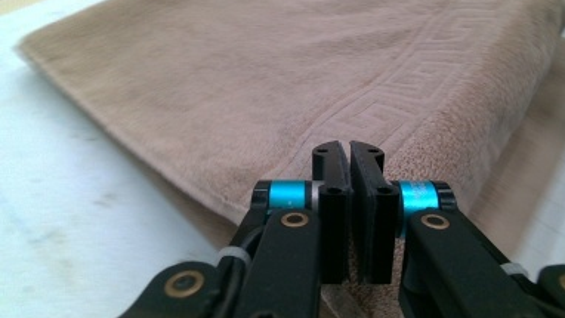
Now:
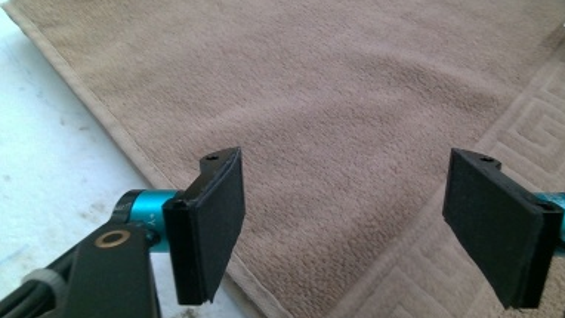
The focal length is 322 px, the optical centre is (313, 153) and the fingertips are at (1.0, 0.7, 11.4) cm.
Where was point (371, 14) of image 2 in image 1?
[313, 18]
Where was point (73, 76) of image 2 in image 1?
[77, 94]
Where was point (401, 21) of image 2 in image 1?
[337, 16]
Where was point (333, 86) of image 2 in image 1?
[279, 72]
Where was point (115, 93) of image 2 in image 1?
[111, 104]
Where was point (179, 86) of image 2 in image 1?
[161, 95]
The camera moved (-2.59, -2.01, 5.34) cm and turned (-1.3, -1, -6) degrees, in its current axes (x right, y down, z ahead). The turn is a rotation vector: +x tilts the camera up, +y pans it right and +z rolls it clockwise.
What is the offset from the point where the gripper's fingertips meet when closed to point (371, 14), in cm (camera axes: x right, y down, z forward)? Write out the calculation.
Same point in image 1: (313, 18)
Lens distortion: small
Corrected for the turn = (313, 18) rotated by (1.3, 1, 6) degrees = (333, 10)
Disparity in x = 333 - 371 = -38 px
Pixels from centre = 333 - 313 = 20 px
Depth = (focal length · move right - pixels from centre · move ahead) / disparity = (322 · (-2.59) - 20 · 5.34) / (-38) = (-833.98 - 106.8) / (-38) = -940.78 / (-38) = 24.8 cm
Right of the camera = (x - centre x) · depth / focal length = (371 - 313) · 24.8 / 322 = 4.5 cm
Down from the camera = (y - centre y) · depth / focal length = (14 - 153) · 24.8 / 322 = -10.7 cm
Offset = (right, down, depth) - fingertips = (4.5, -10.7, 24.8) - (1.0, 0.7, 11.4) = (3.5, -11.4, 13.4) cm
Would the fingertips close on that exact spot? no
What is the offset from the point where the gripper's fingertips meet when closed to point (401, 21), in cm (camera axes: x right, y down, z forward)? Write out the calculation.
Same point in image 1: (337, 16)
Lens distortion: small
Corrected for the turn = (337, 16) rotated by (1.3, 1, 6) degrees = (358, 11)
Disparity in x = 358 - 401 = -43 px
Pixels from centre = 358 - 313 = 45 px
Depth = (focal length · move right - pixels from centre · move ahead) / disparity = (322 · (-2.59) - 45 · 5.34) / (-43) = (-833.98 - 240.3) / (-43) = -1074.28 / (-43) = 25.0 cm
Right of the camera = (x - centre x) · depth / focal length = (401 - 313) · 25.0 / 322 = 6.8 cm
Down from the camera = (y - centre y) · depth / focal length = (21 - 153) · 25.0 / 322 = -10.2 cm
Offset = (right, down, depth) - fingertips = (6.8, -10.2, 25.0) - (1.0, 0.7, 11.4) = (5.8, -10.9, 13.6) cm
Would the fingertips close on that exact spot? no
